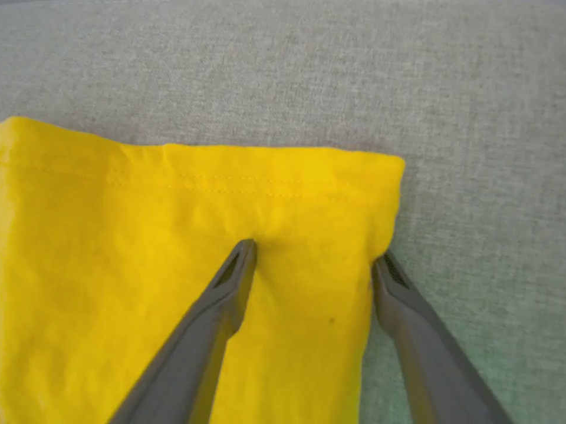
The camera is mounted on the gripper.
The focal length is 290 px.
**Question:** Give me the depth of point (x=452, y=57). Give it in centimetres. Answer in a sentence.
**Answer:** The range from the camera to point (x=452, y=57) is 11.5 centimetres.

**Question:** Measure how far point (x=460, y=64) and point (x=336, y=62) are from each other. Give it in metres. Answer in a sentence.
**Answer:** The real-world distance between point (x=460, y=64) and point (x=336, y=62) is approximately 0.051 metres.

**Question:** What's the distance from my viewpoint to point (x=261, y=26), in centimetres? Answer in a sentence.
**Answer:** The camera sees point (x=261, y=26) at a depth of 14.6 centimetres.

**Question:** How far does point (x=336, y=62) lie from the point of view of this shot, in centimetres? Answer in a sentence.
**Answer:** The range from the camera to point (x=336, y=62) is 13.1 centimetres.

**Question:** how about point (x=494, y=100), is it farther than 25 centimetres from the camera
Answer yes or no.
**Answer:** no

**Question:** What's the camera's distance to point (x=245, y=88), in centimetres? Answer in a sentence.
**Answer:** Point (x=245, y=88) has a depth from the camera of 14.3 centimetres.

